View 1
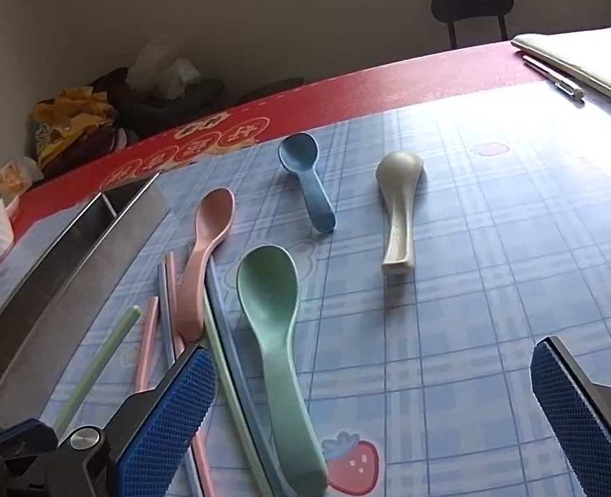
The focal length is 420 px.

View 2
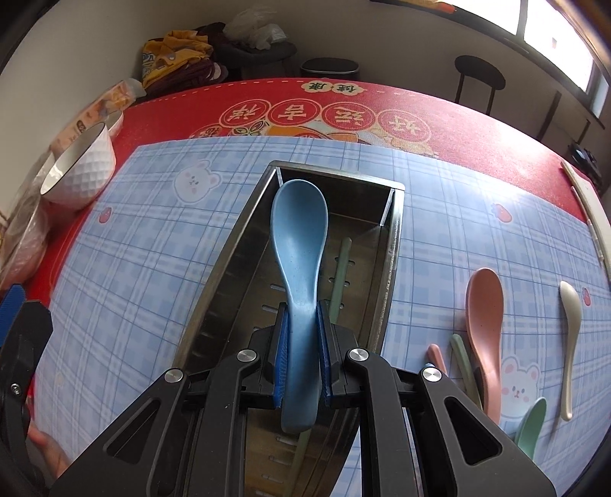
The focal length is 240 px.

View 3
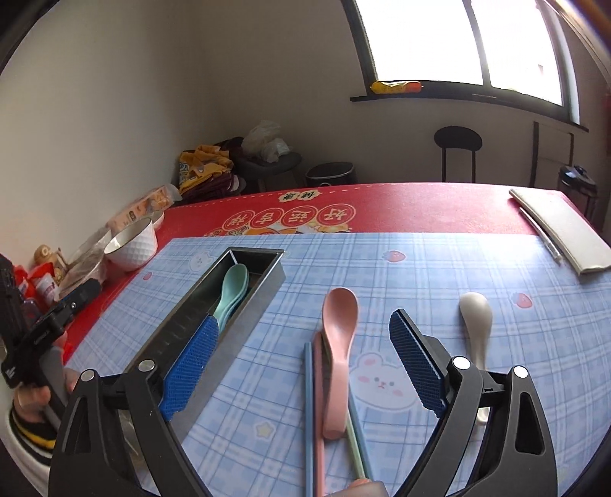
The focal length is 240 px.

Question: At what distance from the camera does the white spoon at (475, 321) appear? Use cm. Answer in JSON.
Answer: {"estimate_cm": 17}

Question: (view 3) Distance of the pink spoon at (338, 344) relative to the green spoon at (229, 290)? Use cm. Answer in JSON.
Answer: {"estimate_cm": 16}

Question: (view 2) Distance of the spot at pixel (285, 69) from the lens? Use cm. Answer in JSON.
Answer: {"estimate_cm": 81}

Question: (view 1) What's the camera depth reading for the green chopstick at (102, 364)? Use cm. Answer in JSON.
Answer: {"estimate_cm": 26}

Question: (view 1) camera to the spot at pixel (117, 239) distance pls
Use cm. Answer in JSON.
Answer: {"estimate_cm": 34}

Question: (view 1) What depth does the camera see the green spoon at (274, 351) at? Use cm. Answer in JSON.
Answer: {"estimate_cm": 19}

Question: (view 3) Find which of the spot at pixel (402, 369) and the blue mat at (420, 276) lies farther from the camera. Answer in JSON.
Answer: {"estimate": "blue mat at (420, 276)"}

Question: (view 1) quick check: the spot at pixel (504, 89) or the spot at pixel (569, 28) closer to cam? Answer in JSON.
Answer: {"estimate": "spot at pixel (504, 89)"}

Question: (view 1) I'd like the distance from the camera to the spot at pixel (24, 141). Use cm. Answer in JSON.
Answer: {"estimate_cm": 101}

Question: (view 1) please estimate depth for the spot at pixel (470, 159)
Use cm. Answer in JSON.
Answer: {"estimate_cm": 30}

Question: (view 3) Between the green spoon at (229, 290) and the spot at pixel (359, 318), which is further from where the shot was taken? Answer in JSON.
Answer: {"estimate": "green spoon at (229, 290)"}

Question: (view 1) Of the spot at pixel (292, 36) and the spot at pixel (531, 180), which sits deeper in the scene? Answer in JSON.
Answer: {"estimate": "spot at pixel (292, 36)"}

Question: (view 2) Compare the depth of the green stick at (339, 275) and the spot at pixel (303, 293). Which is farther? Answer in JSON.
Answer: {"estimate": "green stick at (339, 275)"}

